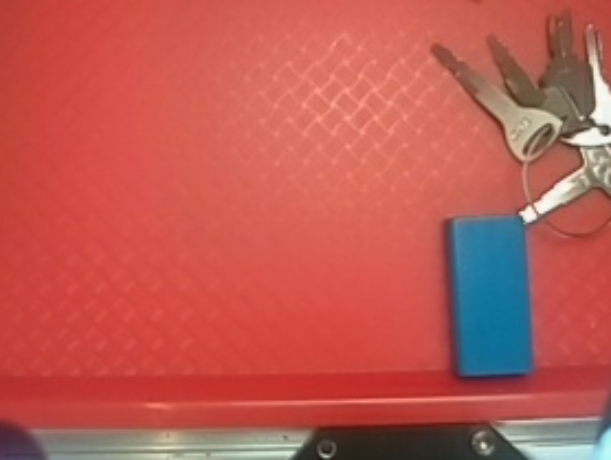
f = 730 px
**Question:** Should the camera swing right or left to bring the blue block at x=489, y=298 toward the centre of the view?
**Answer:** right

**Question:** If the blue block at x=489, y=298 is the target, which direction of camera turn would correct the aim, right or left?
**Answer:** right

